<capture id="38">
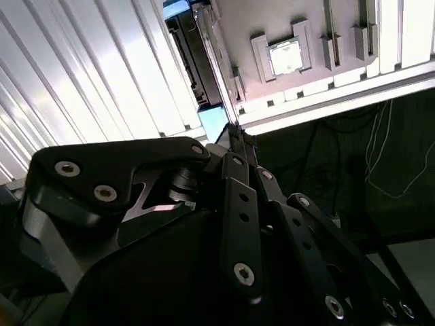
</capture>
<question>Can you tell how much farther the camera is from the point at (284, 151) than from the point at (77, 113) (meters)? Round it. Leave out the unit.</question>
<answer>0.95</answer>
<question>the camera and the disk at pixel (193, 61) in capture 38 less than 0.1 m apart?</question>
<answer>No.</answer>
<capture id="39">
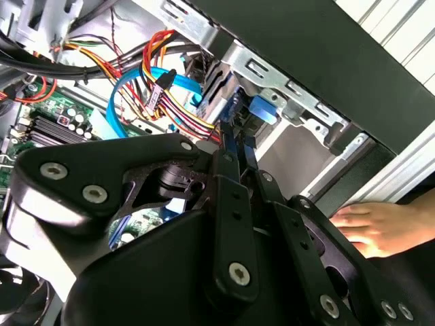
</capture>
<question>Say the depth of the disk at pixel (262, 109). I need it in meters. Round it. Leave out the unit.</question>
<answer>0.15</answer>
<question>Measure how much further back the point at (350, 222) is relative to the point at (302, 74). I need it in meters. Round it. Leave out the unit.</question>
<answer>0.27</answer>
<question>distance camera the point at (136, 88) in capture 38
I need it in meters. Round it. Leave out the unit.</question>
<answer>0.36</answer>
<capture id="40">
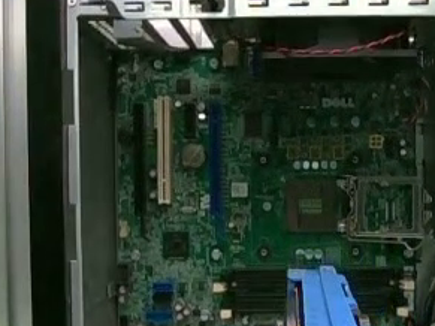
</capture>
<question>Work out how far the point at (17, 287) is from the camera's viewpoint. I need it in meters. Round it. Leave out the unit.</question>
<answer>0.52</answer>
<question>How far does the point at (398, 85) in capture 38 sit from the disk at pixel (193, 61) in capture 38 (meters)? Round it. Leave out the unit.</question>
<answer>0.29</answer>
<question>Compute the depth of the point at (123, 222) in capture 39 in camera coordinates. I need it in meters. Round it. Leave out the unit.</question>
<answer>0.38</answer>
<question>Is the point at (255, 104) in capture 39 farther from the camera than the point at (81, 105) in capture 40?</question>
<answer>No.</answer>
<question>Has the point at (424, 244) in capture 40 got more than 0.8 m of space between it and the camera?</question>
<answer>No.</answer>
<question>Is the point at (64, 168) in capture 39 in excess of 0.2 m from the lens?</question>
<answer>No.</answer>
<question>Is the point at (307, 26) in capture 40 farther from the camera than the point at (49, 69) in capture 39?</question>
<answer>Yes.</answer>
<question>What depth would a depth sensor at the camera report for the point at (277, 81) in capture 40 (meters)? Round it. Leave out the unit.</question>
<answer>0.47</answer>
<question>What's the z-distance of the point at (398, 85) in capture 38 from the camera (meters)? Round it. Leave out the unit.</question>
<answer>0.34</answer>
